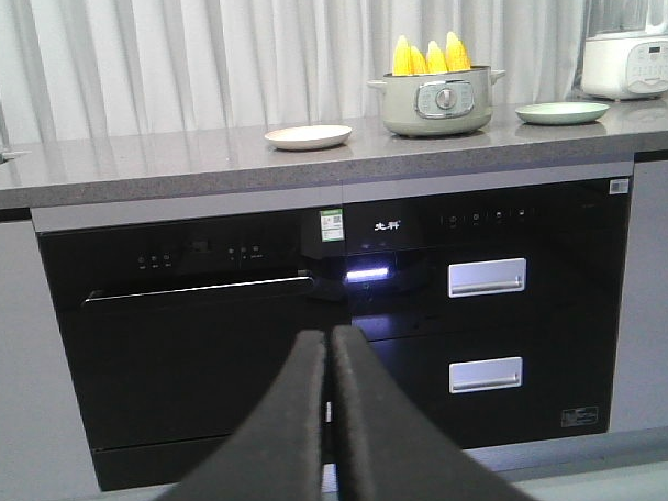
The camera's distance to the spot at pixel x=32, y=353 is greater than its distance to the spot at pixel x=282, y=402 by 101 cm.
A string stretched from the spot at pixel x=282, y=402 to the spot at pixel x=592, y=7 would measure 178 cm.
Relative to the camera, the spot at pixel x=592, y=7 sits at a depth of 154 cm.
